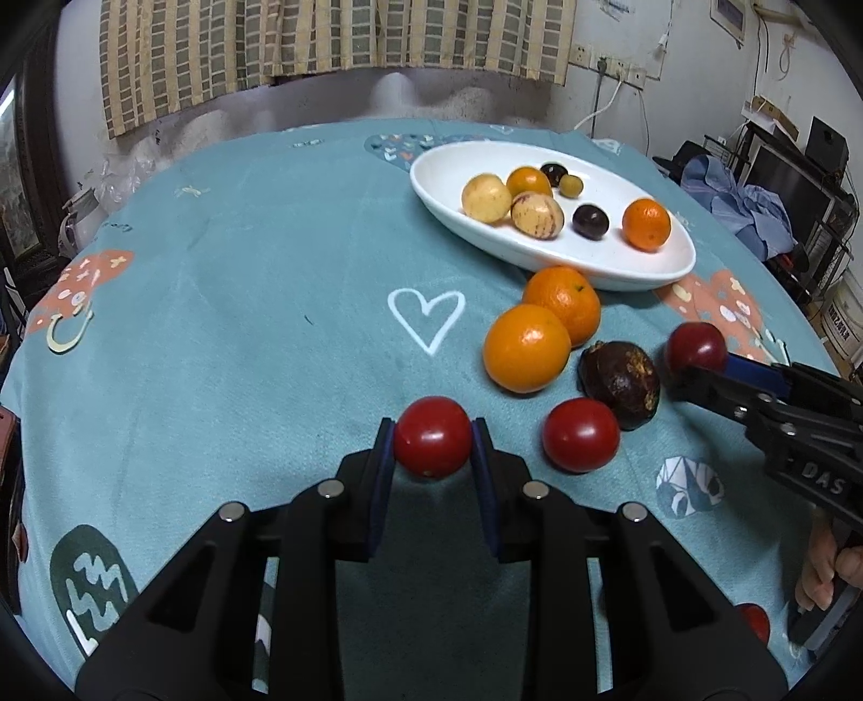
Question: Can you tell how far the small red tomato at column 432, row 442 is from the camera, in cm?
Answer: about 10.5 cm

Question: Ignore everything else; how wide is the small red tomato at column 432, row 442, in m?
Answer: about 0.027 m

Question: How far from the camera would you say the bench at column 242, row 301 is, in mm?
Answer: about 177 mm

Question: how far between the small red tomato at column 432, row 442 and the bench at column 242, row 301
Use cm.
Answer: about 14.7 cm

